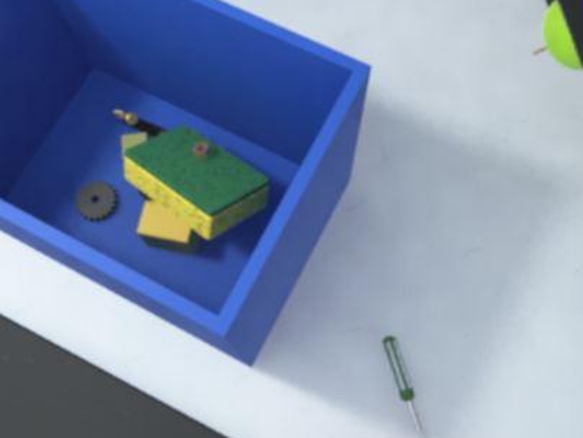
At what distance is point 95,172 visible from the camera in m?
0.66

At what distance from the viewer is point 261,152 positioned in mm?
662

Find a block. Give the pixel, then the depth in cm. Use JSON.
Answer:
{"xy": [166, 231], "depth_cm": 58.8}

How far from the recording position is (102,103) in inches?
26.78

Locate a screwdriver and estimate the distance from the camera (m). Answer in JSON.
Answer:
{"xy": [402, 379], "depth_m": 0.587}

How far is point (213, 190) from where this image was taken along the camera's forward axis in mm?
539

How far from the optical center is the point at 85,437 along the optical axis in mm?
577

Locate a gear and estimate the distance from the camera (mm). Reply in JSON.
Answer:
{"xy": [95, 193], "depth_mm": 642}

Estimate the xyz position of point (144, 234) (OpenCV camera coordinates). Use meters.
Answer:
(-0.129, 0.013, 0.588)

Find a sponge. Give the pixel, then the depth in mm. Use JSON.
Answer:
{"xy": [196, 180], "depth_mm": 546}

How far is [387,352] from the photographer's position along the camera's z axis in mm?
596

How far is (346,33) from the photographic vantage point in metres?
0.70

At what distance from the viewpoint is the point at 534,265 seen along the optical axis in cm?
62.7
